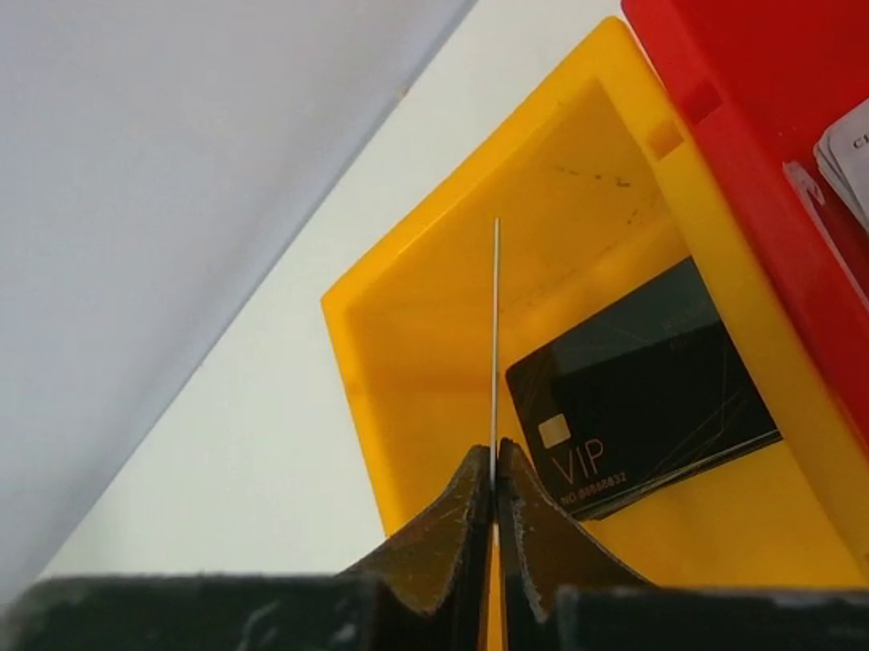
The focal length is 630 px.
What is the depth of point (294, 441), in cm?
34.4
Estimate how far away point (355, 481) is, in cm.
30.8
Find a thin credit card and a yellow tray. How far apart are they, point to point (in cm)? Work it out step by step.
Thin credit card: at (638, 401), depth ≈ 18.6 cm
Yellow tray: at (603, 193), depth ≈ 17.4 cm
Offset in the image plane ≈ 6.0 cm
Depth offset = 18.6 - 17.4 = 1.2 cm
Total distance = √(offset in the image plane² + depth offset²) = √(6.0² + 1.2²) = 6.1 cm
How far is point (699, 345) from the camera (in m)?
0.17
